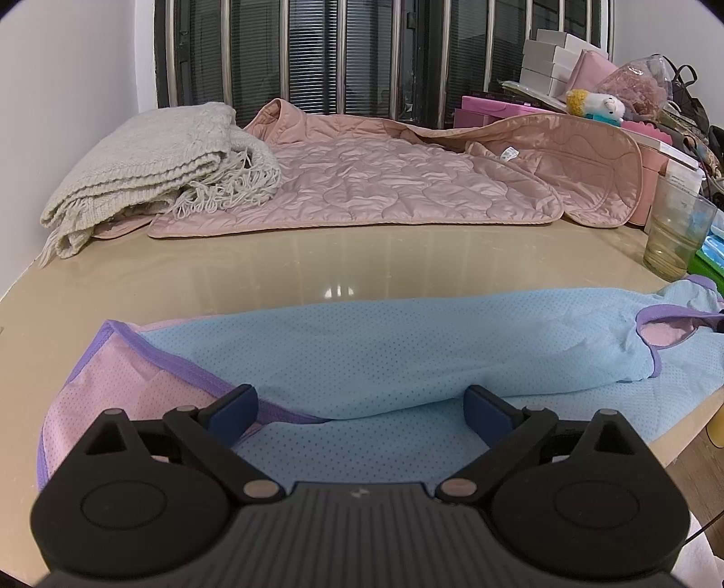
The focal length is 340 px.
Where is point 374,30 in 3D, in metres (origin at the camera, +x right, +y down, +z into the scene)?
(0.032, -0.667, 0.615)

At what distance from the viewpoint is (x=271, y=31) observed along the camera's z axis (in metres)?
0.560

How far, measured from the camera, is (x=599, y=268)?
27.5cm

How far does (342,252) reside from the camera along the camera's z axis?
282mm

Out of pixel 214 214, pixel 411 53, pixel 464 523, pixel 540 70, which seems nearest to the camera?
pixel 464 523

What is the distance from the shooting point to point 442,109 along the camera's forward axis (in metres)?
0.748

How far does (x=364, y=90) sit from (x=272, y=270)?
676 mm

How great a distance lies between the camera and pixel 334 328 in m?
0.197

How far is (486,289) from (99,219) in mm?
418

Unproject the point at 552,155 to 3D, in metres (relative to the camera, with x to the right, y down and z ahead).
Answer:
(0.345, -0.275, 0.498)

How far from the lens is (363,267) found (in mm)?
262

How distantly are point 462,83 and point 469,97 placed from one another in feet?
0.232

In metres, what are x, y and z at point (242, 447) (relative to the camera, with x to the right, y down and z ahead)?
(-0.048, 0.056, 0.122)

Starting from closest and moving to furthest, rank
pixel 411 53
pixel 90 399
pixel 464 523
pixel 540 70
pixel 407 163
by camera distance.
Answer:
pixel 464 523
pixel 90 399
pixel 407 163
pixel 540 70
pixel 411 53

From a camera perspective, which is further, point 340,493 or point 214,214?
point 214,214

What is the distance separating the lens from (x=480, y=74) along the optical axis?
0.709 metres

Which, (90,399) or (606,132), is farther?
(606,132)

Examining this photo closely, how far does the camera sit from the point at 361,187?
394mm

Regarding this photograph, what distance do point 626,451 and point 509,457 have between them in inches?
1.40

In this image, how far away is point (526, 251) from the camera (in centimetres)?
29.3

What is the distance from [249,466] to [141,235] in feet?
1.197

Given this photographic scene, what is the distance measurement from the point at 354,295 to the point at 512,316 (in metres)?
0.106

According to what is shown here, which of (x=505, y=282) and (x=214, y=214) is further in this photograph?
(x=214, y=214)
